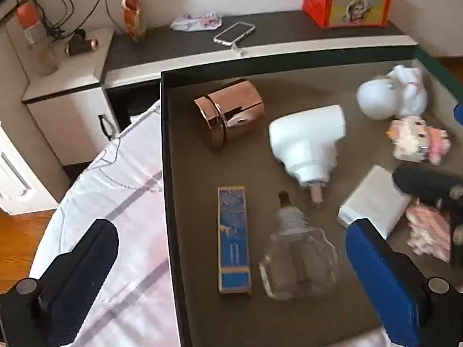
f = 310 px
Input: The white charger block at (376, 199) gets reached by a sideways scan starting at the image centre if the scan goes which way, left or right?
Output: right
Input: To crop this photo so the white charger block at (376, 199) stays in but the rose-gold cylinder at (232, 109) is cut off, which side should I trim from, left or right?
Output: left
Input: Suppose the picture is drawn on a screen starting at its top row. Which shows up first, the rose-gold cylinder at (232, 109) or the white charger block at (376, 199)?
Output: the rose-gold cylinder
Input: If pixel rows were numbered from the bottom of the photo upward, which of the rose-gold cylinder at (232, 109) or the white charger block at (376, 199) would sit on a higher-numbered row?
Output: the rose-gold cylinder
